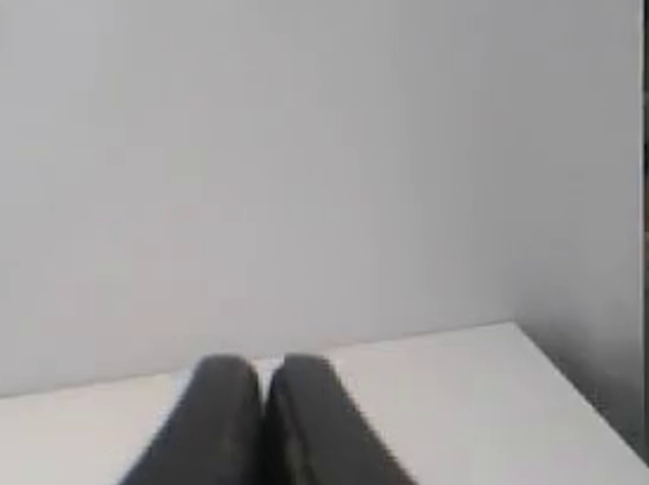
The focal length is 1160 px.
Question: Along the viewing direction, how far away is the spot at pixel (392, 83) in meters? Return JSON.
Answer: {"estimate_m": 0.686}

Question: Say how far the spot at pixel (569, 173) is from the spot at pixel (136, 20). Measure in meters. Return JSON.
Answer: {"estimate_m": 0.281}

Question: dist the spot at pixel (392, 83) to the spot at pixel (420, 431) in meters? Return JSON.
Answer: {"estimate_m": 0.200}

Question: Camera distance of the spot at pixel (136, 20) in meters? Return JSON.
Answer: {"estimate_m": 0.641}

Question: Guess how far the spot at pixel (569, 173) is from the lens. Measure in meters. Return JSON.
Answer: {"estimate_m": 0.728}

